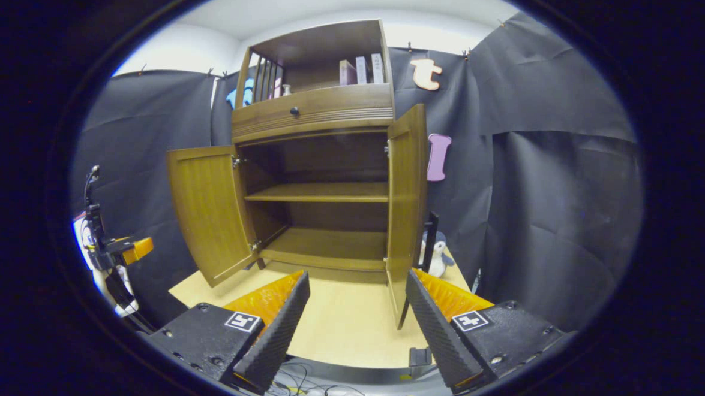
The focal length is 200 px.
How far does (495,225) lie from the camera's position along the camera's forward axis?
33.35 inches

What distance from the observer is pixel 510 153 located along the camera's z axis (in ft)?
2.154

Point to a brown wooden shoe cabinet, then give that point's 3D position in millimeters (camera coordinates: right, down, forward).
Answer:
(313, 119), at (-116, -264, 514)

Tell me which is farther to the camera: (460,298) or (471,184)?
(471,184)

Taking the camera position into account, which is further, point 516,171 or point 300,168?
point 300,168

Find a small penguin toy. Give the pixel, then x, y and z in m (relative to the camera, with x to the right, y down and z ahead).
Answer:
(437, 259), at (0.304, 0.252, 0.605)

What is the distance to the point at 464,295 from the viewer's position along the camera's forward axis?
0.290 ft

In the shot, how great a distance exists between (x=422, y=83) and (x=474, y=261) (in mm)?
1347

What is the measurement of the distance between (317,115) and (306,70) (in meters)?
0.658

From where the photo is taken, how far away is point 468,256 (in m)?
1.051

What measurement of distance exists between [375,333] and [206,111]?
64.05 inches

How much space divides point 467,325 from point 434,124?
3.671ft

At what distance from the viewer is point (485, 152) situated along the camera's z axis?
36.18 inches

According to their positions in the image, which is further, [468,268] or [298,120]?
[468,268]

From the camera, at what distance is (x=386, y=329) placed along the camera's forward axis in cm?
42.3

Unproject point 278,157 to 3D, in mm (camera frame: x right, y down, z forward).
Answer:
(-378, -233, 905)

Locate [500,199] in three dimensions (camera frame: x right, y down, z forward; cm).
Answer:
(79.4, 0.9, 79.9)

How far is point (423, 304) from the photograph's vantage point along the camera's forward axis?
0.319 feet

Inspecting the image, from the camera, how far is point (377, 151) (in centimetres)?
87.1
